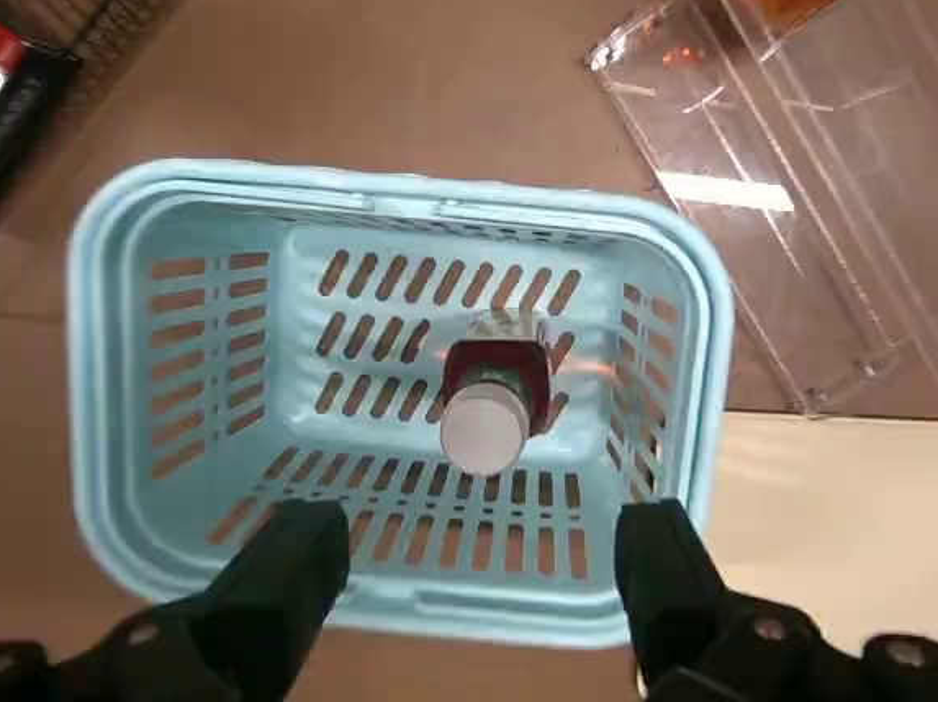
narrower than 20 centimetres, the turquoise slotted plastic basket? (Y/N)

N

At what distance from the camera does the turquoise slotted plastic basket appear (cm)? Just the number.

46.2

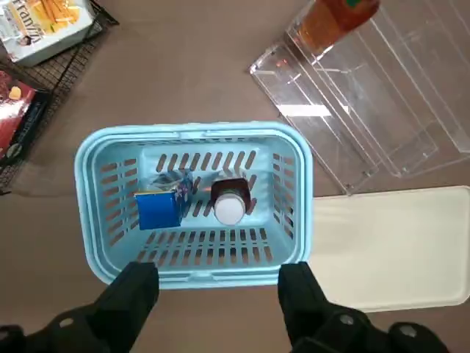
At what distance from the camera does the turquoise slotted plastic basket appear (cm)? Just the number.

47.9

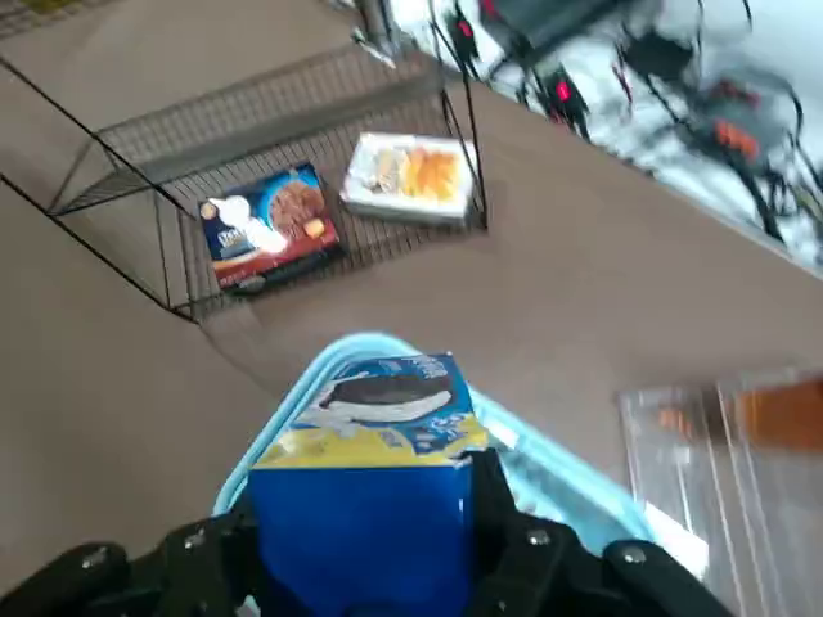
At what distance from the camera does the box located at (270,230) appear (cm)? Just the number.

60.3

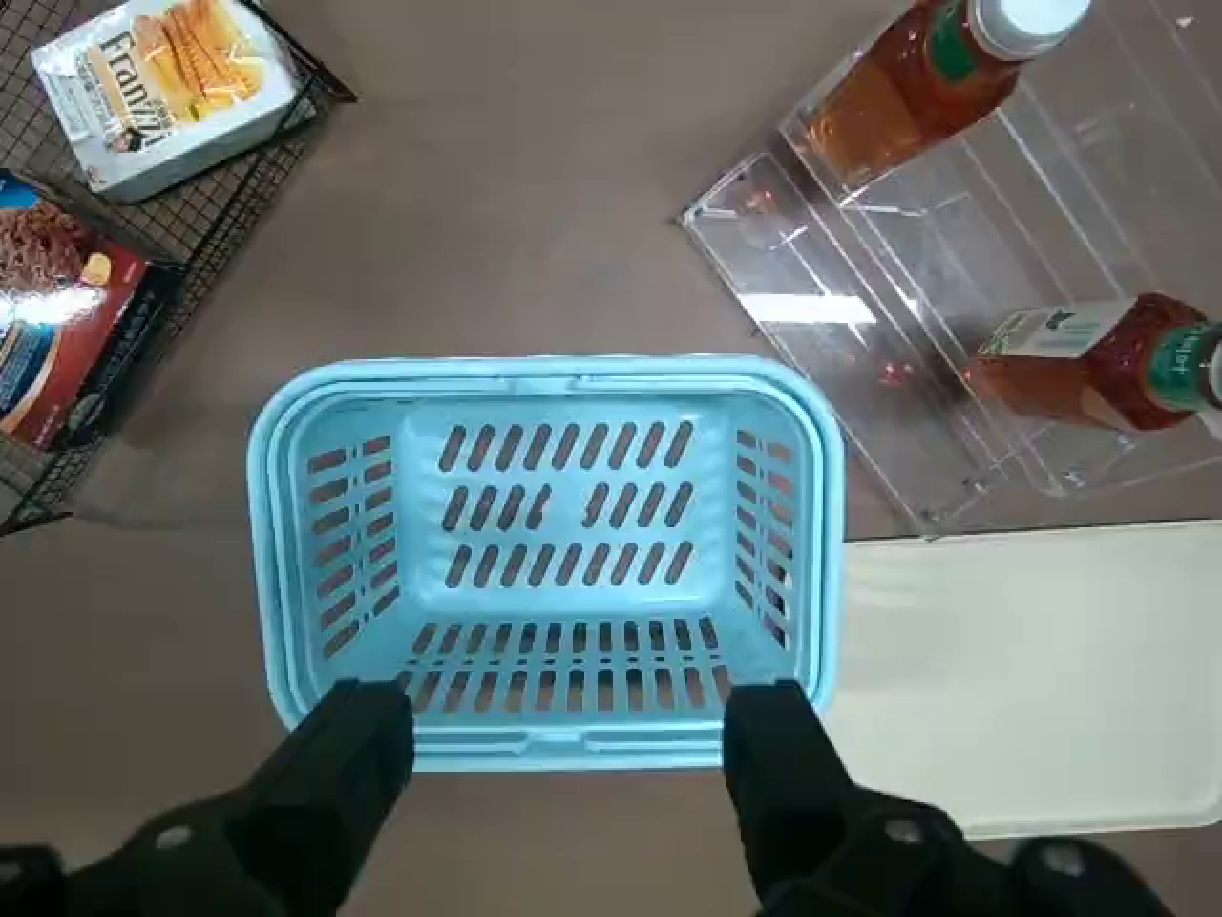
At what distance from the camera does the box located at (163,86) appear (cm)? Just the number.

48.7

